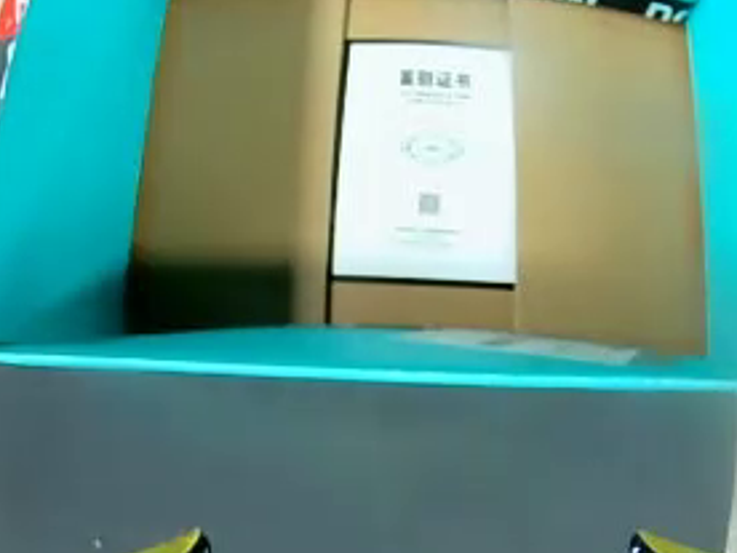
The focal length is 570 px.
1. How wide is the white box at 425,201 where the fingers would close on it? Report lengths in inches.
About 4 in
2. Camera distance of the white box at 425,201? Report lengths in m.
About 0.35 m
